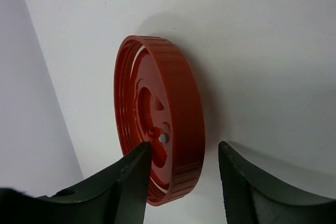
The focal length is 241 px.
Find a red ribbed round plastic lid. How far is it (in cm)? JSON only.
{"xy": [161, 117], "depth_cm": 16.3}
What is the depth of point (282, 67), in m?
0.114
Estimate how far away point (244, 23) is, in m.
0.121
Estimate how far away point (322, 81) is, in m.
0.103
